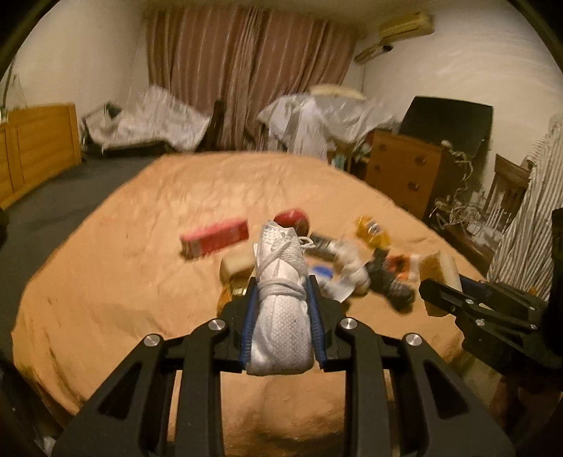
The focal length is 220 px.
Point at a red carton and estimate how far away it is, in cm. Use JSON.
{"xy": [206, 240], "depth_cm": 37.3}
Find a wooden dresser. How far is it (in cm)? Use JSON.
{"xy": [413, 172], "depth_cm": 125.5}
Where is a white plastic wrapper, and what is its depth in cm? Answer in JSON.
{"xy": [309, 124], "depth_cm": 184.8}
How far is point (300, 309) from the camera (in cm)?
9.6
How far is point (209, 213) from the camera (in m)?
0.540
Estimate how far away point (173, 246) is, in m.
0.393
